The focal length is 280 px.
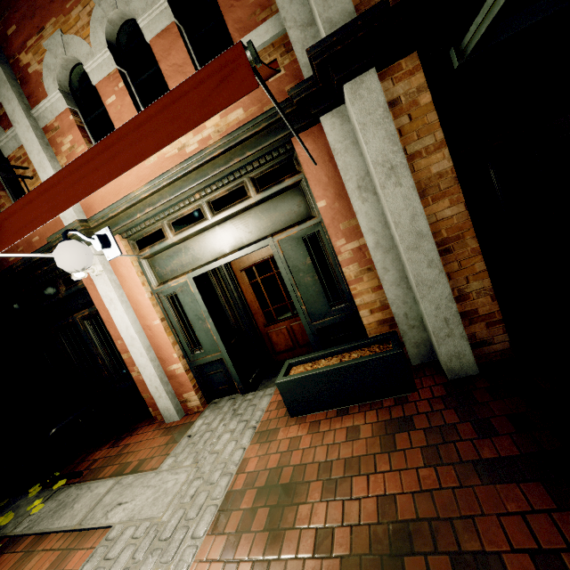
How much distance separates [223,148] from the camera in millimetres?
3438

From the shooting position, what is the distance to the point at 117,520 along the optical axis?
9.70ft

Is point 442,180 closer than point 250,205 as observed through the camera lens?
Yes

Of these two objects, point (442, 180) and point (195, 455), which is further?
point (195, 455)

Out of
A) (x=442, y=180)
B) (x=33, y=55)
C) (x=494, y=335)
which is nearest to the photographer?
(x=442, y=180)

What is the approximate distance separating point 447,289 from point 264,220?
2.37m

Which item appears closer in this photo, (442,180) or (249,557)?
(249,557)

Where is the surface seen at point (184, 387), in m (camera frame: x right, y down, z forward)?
(-1.65, 1.70, 4.70)

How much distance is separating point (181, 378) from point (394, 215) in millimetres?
4018

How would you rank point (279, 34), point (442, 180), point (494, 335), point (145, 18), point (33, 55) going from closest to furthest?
point (442, 180), point (494, 335), point (279, 34), point (145, 18), point (33, 55)

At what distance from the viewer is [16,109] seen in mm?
4055

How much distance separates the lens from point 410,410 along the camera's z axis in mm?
2805

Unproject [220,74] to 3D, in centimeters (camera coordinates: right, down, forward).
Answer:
(-35, -115, 156)

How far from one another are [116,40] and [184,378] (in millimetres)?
4906

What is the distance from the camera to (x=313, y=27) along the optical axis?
294 centimetres

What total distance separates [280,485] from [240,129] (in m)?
3.73

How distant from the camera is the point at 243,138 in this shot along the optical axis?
337 cm

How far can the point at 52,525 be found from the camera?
10.9ft

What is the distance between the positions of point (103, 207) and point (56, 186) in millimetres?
2567

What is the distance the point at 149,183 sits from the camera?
376cm

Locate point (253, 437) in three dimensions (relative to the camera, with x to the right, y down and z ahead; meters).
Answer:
(-0.38, 1.83, 3.41)

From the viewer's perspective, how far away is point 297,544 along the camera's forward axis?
2.01 meters

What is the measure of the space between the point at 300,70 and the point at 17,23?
4.09 metres
